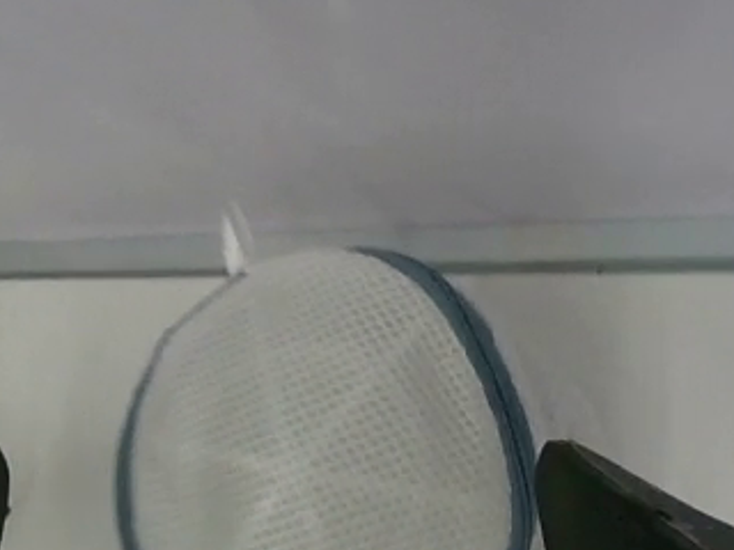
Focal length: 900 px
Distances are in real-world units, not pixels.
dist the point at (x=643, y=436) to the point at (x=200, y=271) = 25.2cm
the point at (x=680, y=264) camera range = 42.3cm
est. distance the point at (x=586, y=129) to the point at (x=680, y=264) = 8.6cm
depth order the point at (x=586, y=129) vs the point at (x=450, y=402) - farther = The point at (x=586, y=129)
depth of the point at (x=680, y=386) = 39.6cm
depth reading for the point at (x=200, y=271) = 50.7cm
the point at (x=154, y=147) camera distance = 43.9cm
